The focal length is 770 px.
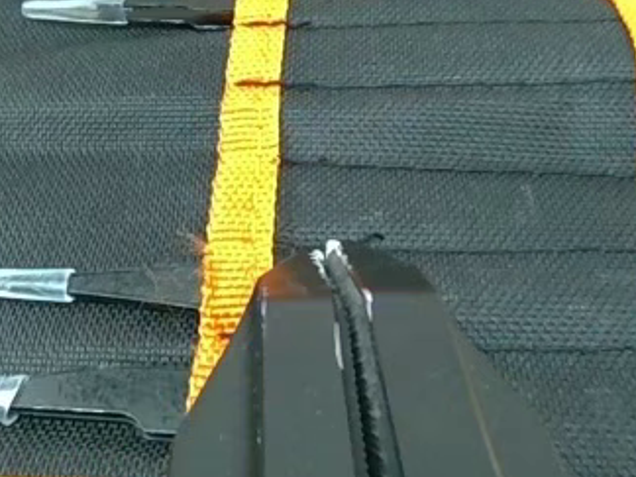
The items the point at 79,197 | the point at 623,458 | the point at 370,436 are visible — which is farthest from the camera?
the point at 79,197

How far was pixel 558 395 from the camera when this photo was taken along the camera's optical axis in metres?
0.099

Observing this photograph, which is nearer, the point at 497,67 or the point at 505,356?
the point at 505,356

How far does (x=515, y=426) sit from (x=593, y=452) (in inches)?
1.33

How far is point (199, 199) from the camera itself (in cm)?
11.7

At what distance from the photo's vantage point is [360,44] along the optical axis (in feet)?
0.437

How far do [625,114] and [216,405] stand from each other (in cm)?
8.4

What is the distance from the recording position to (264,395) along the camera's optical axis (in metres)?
0.065

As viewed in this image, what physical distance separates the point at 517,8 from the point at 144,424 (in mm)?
96

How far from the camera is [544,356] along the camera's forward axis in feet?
0.335

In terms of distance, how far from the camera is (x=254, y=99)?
12.6 cm

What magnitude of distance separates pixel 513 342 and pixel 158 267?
5.0cm

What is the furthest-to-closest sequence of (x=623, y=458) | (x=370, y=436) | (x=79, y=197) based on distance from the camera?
(x=79, y=197) → (x=623, y=458) → (x=370, y=436)

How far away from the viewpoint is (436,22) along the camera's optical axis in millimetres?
137

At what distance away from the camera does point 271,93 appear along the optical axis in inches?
4.99

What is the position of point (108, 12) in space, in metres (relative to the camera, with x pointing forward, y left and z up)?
(0.144, 0.040, 0.043)

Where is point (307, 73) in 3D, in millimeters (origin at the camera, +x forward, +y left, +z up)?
(129, 2, 28)

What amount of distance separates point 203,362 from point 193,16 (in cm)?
7.1

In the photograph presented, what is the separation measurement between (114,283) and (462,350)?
5.5cm

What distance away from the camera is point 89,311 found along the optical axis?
10.8cm

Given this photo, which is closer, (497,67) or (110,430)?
(110,430)

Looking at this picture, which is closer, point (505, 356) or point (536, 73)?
point (505, 356)

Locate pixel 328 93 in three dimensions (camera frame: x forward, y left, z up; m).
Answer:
(0.126, -0.002, 0.024)
